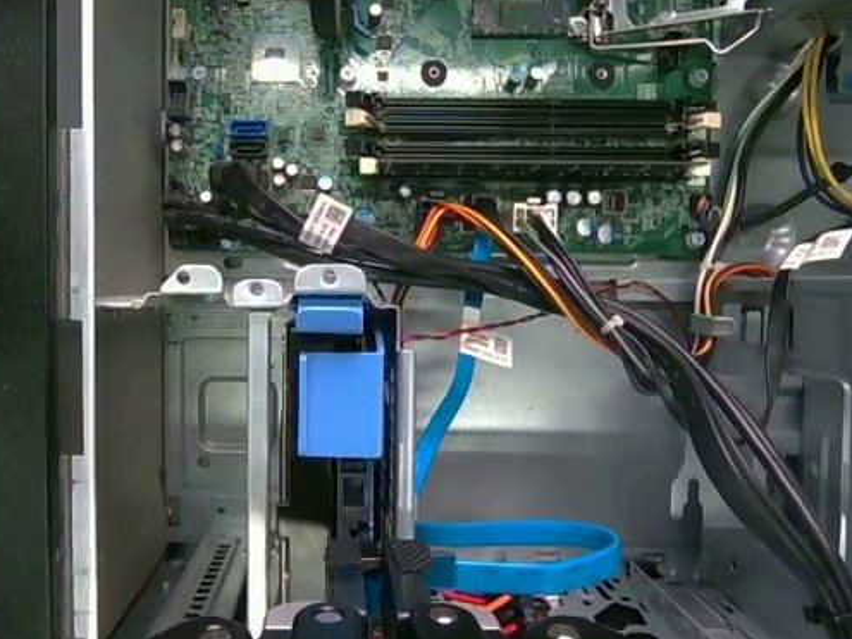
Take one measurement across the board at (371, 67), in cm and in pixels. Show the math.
Actual size ≈ 24.4 cm
Edges: (169, 64), (711, 73)
Apparent size = √((711 - 169)² + (73 - 64)²) = 542 px
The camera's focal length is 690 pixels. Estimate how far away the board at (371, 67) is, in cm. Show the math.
Distance from the camera = focal length × actual size / apparent size = 690 × 24.4 / 542 = 31.1 cm
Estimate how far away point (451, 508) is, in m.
0.332
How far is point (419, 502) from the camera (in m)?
0.332
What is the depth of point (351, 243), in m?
0.245
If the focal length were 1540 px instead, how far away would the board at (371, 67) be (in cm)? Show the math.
Distance from the camera = focal length × actual size / apparent size = 1540 × 24.4 / 542 = 69.3 cm
